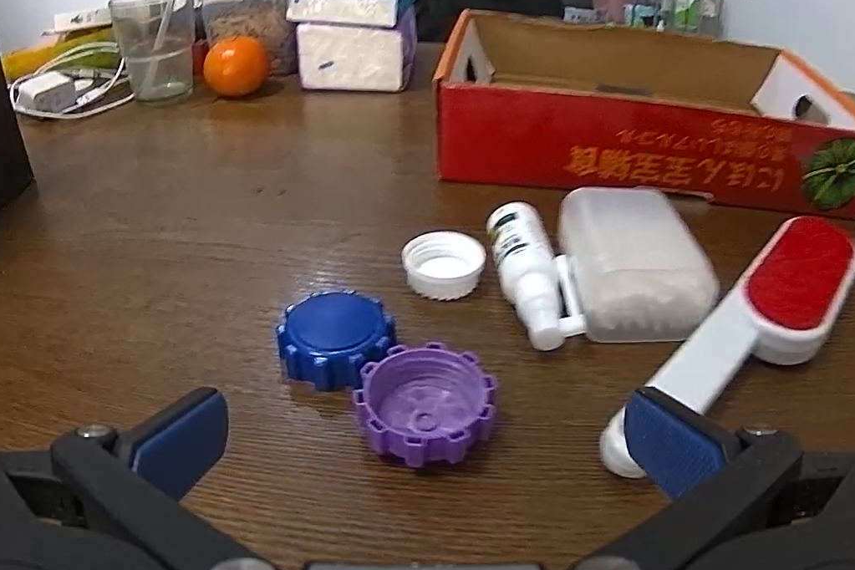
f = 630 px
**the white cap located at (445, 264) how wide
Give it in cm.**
4.1 cm, roughly.

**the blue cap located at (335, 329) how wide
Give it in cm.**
5.2 cm, roughly.

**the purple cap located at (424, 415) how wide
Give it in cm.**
5.3 cm, roughly.

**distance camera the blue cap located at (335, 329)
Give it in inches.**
It's roughly 10.6 in from the lens.

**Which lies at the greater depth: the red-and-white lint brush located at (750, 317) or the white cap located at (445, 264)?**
I'd go with the white cap.

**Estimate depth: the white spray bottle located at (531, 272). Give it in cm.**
29.5 cm from the camera.

